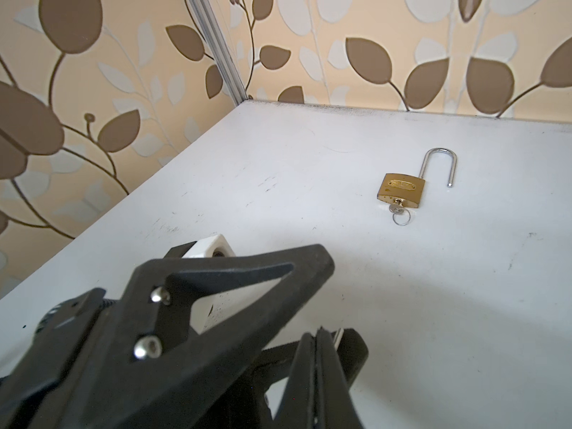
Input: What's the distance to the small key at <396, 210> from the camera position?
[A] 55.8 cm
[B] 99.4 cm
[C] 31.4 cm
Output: C
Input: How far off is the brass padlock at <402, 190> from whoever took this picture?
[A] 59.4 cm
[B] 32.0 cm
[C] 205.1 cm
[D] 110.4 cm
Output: B
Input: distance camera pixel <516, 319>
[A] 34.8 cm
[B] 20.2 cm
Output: B
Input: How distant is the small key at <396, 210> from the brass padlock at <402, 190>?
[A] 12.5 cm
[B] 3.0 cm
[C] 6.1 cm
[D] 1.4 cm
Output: B
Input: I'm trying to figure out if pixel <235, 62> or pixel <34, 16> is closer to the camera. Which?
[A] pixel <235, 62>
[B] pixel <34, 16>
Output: B
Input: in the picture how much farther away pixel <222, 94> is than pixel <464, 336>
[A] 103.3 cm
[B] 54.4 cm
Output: B
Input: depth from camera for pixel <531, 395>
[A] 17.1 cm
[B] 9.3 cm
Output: A
